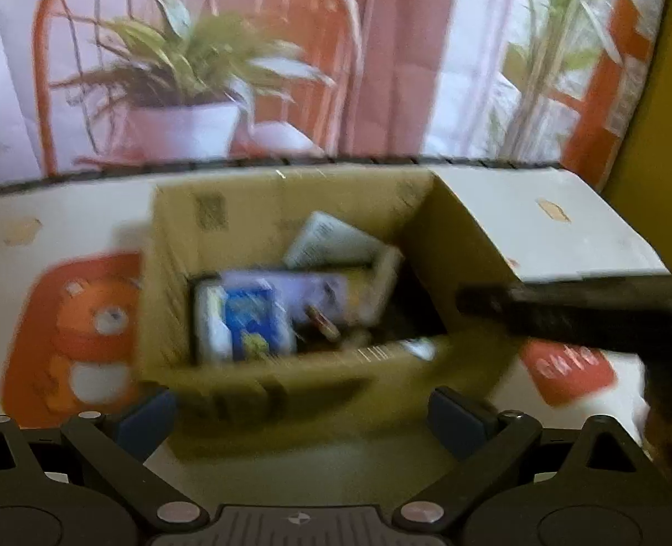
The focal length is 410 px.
### Which has the lower depth value, the spot at (208,433) or the spot at (254,93)?
The spot at (208,433)

### Camera distance of the spot at (425,115)? No need to be exact.
52cm

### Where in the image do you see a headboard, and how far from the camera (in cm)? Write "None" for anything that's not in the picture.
None

### Which lies at the greater depth: the spot at (603,400) or the box at (285,378)? Write "None" for anything that's not in the picture.
The spot at (603,400)

